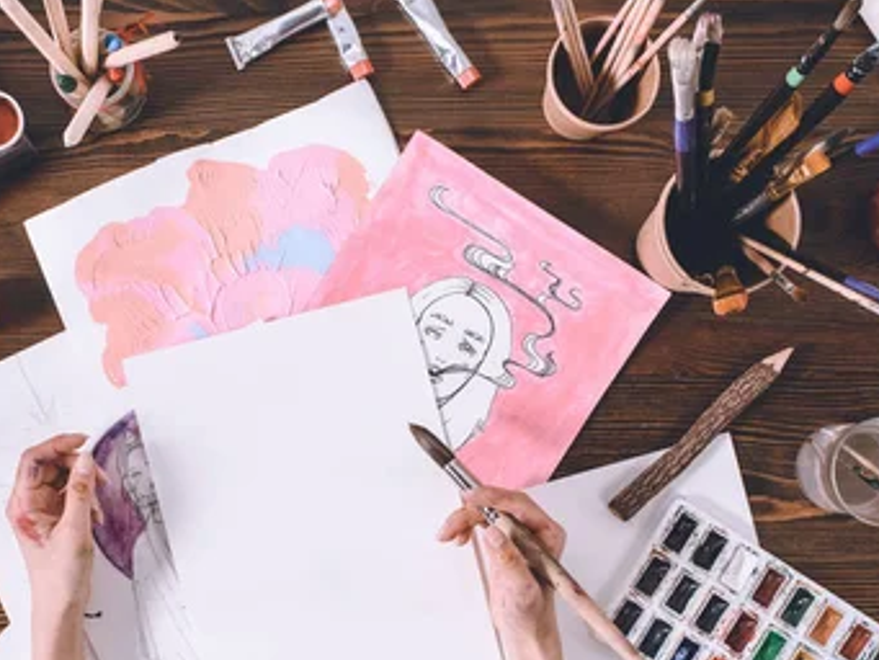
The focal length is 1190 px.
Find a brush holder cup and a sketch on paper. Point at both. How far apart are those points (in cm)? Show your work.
Brush holder cup: pixel (692, 251), depth ≈ 80.3 cm
Sketch on paper: pixel (496, 308), depth ≈ 84.0 cm
Gap in the image plane ≈ 13.0 cm
Depth gap = 84.0 - 80.3 = 3.7 cm
Straight-line distance = √(gap in the image plane² + depth gap²) = √(13.0² + 3.7²) = 13.5 cm
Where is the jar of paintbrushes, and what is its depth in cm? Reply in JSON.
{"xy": [759, 179], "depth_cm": 75.3}
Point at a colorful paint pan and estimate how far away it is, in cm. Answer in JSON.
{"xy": [759, 640], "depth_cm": 83.5}
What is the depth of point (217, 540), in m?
0.84
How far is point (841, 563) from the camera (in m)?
0.84
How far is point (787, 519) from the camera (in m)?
0.85
